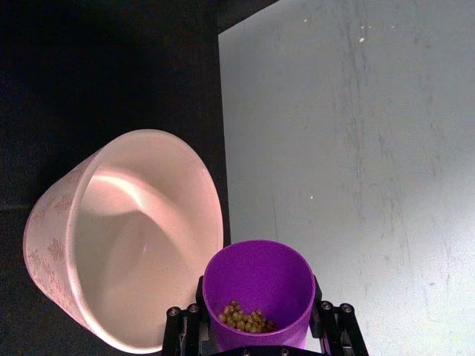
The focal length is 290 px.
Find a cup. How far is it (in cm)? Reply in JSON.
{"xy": [122, 236], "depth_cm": 23.2}
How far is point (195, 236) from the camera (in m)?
0.24
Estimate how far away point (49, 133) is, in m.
0.20
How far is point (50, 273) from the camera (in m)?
0.14
